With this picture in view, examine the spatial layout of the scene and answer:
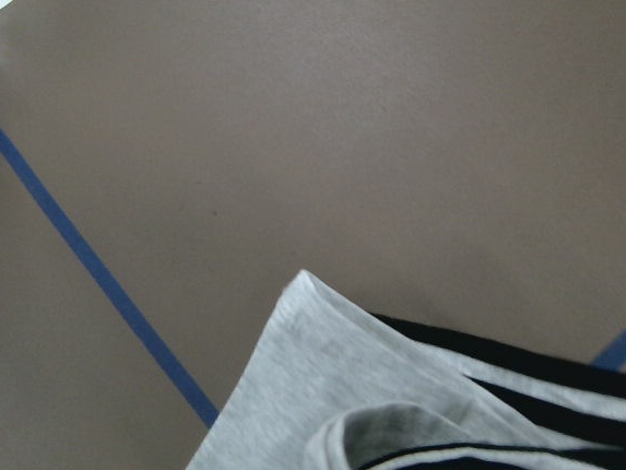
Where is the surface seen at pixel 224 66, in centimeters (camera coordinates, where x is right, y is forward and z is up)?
(-5.2, 29.6, 9.9)

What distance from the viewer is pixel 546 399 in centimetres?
23.1

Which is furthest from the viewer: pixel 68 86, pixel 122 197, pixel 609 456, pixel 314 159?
pixel 68 86

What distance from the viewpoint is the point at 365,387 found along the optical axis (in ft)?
0.82

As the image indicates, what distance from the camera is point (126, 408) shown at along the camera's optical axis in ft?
0.90

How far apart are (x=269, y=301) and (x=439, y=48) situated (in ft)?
0.53

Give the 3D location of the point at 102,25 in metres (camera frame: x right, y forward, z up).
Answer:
(-0.135, 0.321, 0.134)

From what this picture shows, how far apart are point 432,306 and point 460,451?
0.219ft

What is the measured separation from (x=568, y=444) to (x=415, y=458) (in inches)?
2.67

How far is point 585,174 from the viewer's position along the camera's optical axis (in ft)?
0.79

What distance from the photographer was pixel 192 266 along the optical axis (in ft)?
0.92

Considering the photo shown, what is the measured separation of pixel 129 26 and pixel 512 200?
0.25m

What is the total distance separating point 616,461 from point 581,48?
194 mm

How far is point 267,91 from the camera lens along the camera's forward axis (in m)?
0.29

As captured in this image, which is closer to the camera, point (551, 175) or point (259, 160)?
point (551, 175)

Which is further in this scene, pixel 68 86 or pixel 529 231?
pixel 68 86

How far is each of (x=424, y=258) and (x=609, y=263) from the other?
81mm

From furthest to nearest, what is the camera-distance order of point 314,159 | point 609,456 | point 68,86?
point 68,86
point 314,159
point 609,456

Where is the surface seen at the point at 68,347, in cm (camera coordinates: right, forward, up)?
(-14.1, 28.9, -6.5)

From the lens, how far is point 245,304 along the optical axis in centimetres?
27.0

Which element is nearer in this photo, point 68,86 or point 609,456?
point 609,456

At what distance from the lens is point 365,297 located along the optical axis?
257 mm

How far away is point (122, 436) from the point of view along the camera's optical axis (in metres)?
0.27
